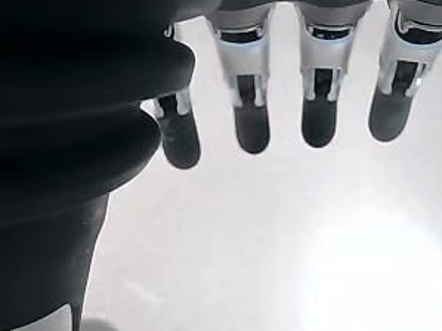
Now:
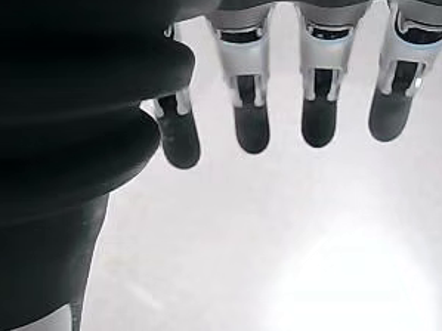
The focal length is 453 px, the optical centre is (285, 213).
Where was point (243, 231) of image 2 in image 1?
[231, 214]
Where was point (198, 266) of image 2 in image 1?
[190, 255]
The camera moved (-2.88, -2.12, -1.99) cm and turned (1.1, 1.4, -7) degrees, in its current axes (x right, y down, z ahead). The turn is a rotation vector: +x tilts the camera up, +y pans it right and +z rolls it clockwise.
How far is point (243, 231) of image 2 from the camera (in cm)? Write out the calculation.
Same point in image 1: (231, 214)
Lens distortion: small
Corrected for the turn = (231, 214) rotated by (-1.1, -1.4, 7) degrees = (220, 215)
Shift in x = 220 - 243 = -23 px
Pixels from centre = 220 - 285 = -65 px
Depth = (focal length · move right - pixels from centre · move ahead) / shift = (453 · (-2.88) - (-65) · (-1.99)) / (-23) = (-1304.64 - 129.35) / (-23) = -1433.99 / (-23) = 62.3 cm
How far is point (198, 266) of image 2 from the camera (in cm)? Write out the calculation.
Same point in image 1: (190, 255)
Lens distortion: small
Corrected for the turn = (190, 255) rotated by (-1.1, -1.4, 7) degrees = (173, 251)
Shift in x = 173 - 198 = -25 px
Pixels from centre = 173 - 285 = -112 px
Depth = (focal length · move right - pixels from centre · move ahead) / shift = (453 · (-2.88) - (-112) · (-1.99)) / (-25) = (-1304.64 - 222.88) / (-25) = -1527.52 / (-25) = 61.1 cm
